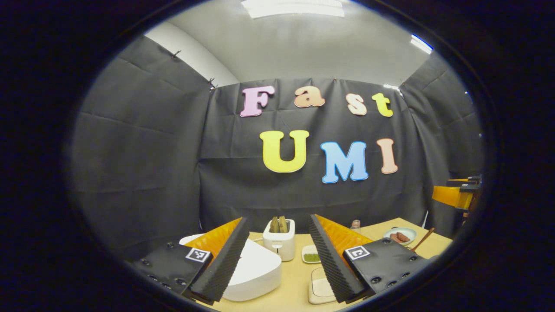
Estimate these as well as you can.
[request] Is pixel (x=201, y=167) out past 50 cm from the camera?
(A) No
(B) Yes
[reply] (B)
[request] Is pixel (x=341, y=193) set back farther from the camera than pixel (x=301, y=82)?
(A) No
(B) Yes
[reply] (A)
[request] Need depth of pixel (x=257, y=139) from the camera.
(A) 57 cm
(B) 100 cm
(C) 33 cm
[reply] (B)
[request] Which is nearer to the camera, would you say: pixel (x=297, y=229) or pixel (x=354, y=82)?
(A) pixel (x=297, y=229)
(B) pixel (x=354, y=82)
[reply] (A)
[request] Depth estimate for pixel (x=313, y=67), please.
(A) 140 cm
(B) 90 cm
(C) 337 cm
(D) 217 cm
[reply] (D)
